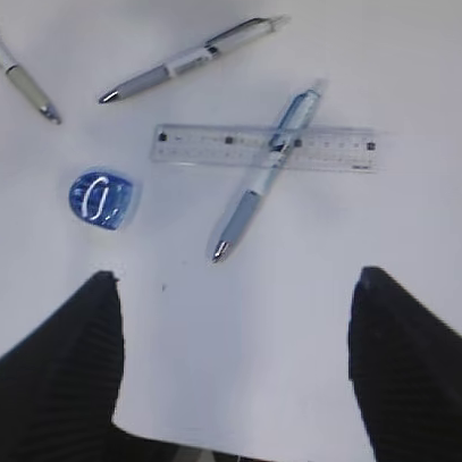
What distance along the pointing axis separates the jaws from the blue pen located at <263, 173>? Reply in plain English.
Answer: 25.6 cm along the approach axis.
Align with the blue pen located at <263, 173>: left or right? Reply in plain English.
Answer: Hmm, right.
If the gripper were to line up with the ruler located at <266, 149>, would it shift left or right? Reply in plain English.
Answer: Going by the photo, right.
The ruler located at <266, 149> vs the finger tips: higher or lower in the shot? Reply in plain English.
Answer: In the shot, the ruler located at <266, 149> appears higher than the finger tips.
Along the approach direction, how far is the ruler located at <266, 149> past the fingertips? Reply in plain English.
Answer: 26.6 cm forward.
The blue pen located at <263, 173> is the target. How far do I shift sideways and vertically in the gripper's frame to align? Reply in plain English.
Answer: The gripper should go 2.7 cm right and 9.2 cm down.
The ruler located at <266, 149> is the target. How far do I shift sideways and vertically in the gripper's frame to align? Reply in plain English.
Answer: In the tool frame, pointing the fingers straight at the ruler located at <266, 149> calls for a shift of 2.9 cm right and 7.8 cm down.
